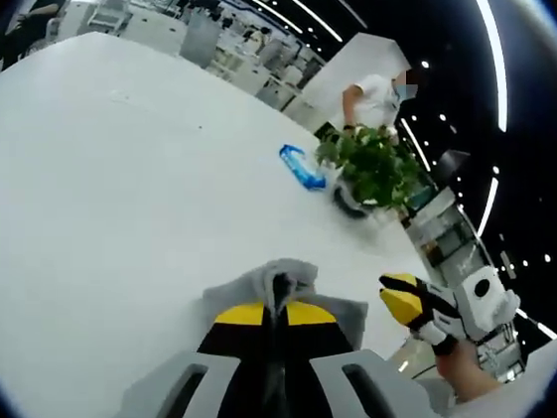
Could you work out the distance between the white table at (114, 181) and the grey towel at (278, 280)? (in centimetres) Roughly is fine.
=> around 26cm
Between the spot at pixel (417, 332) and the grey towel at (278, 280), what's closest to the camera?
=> the grey towel at (278, 280)
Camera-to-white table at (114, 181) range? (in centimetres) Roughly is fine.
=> around 22cm
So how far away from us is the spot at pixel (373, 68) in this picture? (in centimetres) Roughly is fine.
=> around 257cm
